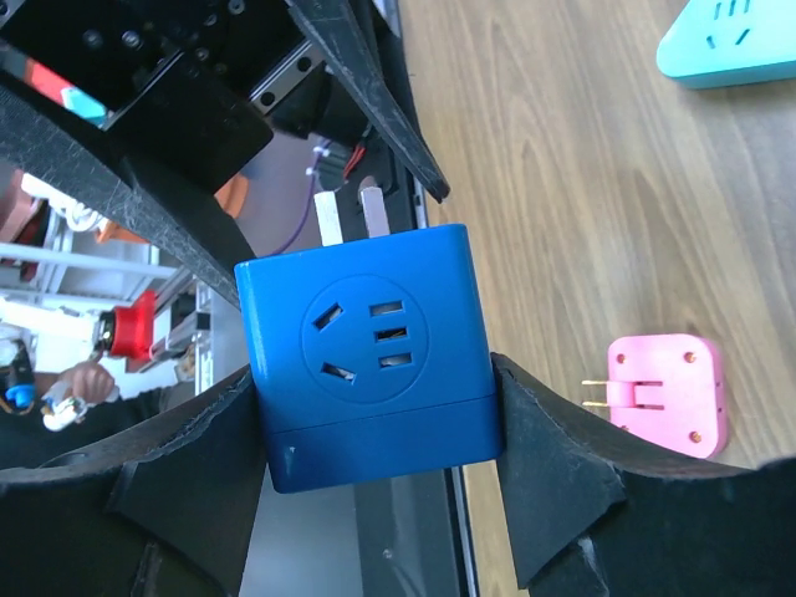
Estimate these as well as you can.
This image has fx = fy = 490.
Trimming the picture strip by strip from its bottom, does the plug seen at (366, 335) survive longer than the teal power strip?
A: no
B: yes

A: no

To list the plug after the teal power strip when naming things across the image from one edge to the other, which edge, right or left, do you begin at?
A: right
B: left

A: right

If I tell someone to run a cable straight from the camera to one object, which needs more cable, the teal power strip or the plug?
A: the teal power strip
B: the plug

A: the teal power strip

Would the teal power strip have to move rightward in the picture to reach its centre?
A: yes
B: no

B: no

